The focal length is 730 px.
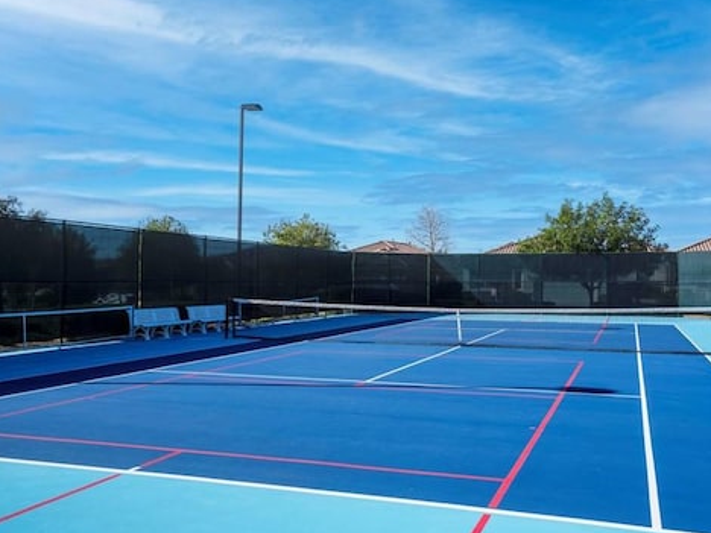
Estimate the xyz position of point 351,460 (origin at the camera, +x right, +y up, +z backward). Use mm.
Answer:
(-32, -1782, -6713)

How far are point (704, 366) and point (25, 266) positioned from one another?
45.8ft

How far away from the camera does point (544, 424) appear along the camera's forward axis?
27.1 ft

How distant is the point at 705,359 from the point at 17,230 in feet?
48.3

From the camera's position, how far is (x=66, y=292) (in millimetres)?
17008

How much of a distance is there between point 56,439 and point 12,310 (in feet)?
29.1

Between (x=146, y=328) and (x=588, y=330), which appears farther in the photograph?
(x=588, y=330)

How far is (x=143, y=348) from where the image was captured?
54.5 ft

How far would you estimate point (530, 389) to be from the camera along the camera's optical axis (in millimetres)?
10779

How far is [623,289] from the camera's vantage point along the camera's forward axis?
3141 cm

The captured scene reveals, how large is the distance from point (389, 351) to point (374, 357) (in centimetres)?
130

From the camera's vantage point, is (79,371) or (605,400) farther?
(79,371)

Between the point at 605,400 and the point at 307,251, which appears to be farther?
the point at 307,251

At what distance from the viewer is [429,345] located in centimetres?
1760

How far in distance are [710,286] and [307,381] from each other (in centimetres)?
2361

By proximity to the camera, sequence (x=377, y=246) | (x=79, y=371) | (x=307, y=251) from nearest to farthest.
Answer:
(x=79, y=371)
(x=307, y=251)
(x=377, y=246)

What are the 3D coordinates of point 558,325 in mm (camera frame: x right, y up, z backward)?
(7069, -2066, -25091)

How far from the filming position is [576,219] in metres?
42.5

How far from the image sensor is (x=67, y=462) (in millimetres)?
6727

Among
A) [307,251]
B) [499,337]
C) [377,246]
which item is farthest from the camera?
[377,246]

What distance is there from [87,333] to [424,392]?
33.3ft

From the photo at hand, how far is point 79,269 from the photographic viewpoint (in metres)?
17.5

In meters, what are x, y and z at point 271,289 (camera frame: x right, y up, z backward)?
(-2.98, -0.81, -26.23)
